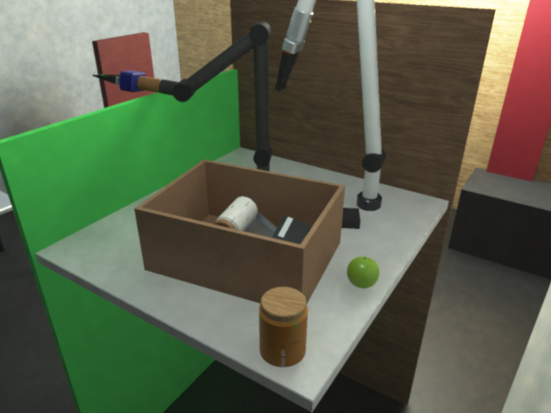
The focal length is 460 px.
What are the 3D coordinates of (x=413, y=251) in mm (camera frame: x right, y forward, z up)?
(353, 1176, -116)

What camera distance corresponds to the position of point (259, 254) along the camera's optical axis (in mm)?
937

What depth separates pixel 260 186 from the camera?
121.5 cm

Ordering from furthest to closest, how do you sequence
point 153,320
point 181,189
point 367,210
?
point 367,210, point 181,189, point 153,320

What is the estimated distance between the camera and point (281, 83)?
4.260 feet

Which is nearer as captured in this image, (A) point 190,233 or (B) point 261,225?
(A) point 190,233

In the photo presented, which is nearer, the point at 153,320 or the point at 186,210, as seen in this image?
the point at 153,320

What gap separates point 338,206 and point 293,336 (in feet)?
1.300

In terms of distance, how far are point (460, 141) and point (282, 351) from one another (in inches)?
33.53

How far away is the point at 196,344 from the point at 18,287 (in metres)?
2.041

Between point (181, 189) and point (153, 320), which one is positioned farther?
point (181, 189)

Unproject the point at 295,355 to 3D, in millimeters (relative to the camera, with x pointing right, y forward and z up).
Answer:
(37, 833, -271)

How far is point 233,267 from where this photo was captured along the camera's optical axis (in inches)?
38.64

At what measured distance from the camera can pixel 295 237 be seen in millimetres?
1043

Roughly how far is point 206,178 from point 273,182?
0.670 feet

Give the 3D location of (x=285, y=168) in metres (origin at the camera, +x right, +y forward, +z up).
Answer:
(0.037, 1.620, 0.132)

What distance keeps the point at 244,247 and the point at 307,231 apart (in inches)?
7.24

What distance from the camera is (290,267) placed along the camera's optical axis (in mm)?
920

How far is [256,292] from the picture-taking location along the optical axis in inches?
38.92

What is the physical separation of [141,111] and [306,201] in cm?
55.6

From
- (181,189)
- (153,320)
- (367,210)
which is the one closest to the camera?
(153,320)

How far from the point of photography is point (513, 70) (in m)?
2.570

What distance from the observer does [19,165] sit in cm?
106.7
